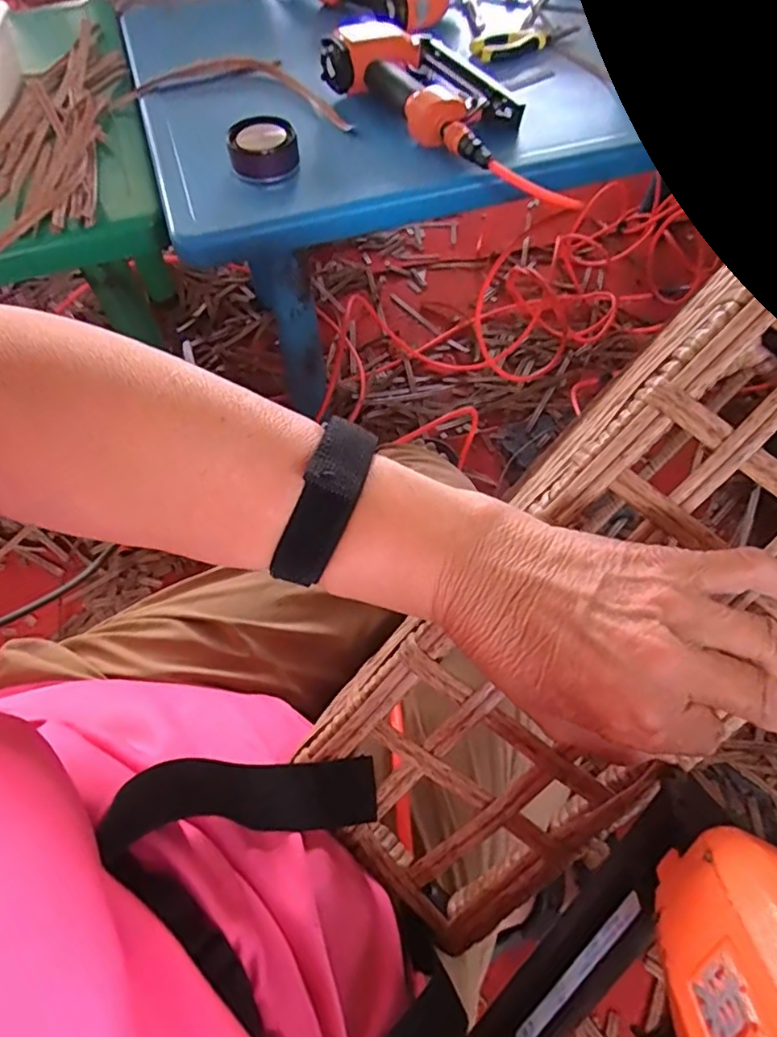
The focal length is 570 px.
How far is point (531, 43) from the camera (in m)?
0.76
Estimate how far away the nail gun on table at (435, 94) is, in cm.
66.5
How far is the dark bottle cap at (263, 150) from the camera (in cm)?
62.0
